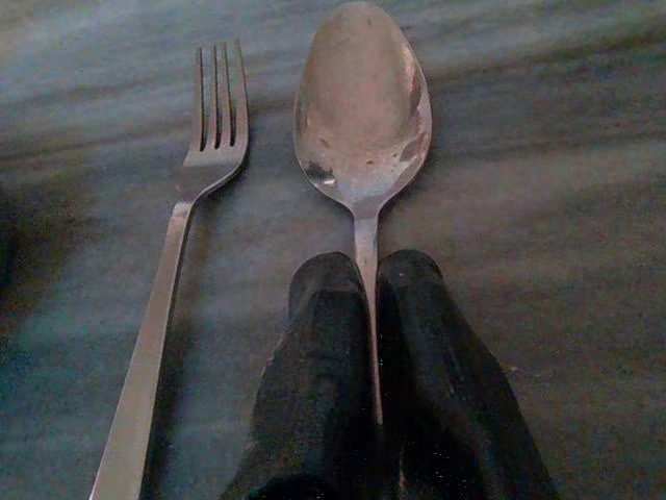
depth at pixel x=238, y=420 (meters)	0.088
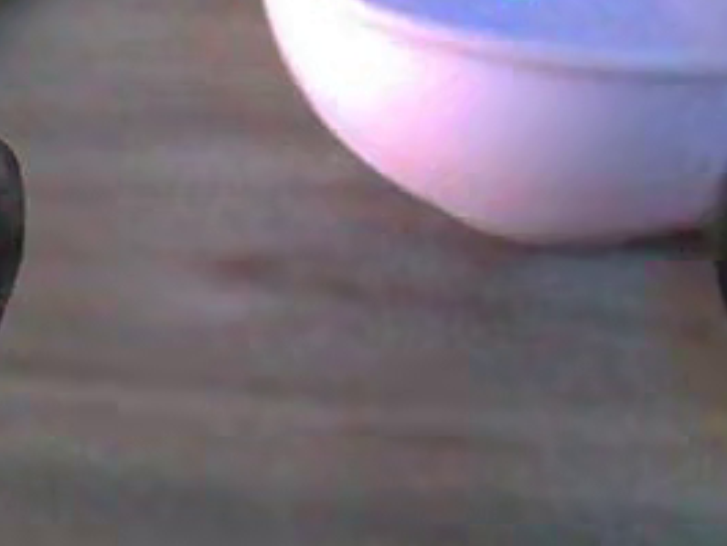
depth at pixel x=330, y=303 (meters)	0.219
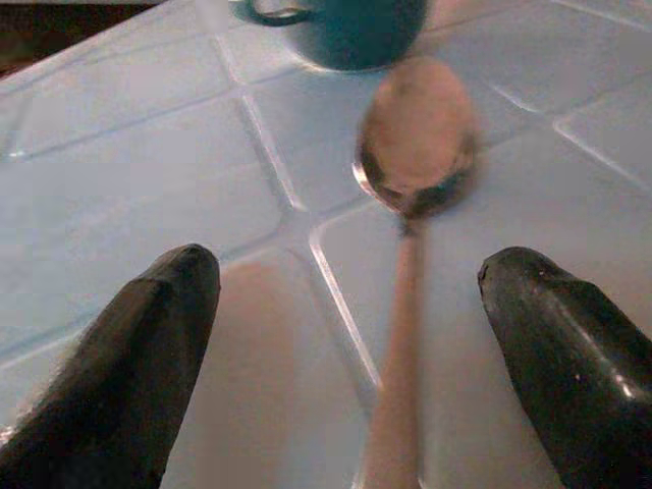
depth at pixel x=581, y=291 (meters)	0.072
